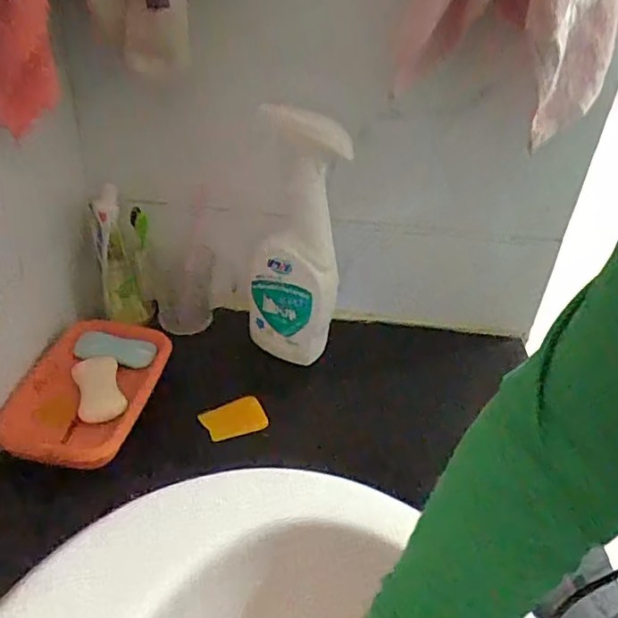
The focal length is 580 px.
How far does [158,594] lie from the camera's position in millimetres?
436

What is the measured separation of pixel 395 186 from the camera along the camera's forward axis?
65.6 cm

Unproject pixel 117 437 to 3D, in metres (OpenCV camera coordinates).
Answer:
(-0.173, 0.116, 0.527)

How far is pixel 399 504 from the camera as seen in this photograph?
1.704 feet

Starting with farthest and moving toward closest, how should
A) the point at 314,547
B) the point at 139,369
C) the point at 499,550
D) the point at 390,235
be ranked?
1. the point at 390,235
2. the point at 139,369
3. the point at 314,547
4. the point at 499,550

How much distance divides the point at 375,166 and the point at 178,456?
387 millimetres

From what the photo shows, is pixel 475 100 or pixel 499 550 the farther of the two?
pixel 475 100

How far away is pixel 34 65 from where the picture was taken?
53.4cm

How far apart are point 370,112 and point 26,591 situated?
1.592 feet

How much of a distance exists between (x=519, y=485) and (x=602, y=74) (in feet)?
1.30

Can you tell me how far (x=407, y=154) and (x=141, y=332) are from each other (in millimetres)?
351

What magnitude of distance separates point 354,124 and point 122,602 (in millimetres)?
437

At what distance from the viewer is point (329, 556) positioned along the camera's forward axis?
503 mm

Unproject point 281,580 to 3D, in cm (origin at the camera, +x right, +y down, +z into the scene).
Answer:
(-2.3, 23.0, 49.3)

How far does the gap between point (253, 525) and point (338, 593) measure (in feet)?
0.32

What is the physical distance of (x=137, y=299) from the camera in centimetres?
69.1

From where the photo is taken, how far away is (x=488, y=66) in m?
0.52

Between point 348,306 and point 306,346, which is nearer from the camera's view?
point 306,346

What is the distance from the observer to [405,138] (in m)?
0.61

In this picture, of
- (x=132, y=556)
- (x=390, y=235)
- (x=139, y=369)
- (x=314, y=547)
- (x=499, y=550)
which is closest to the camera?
(x=499, y=550)

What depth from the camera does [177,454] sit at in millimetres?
658

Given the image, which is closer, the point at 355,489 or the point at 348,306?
the point at 355,489

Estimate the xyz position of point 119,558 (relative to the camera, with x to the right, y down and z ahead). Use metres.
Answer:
(-0.146, 0.192, 0.447)
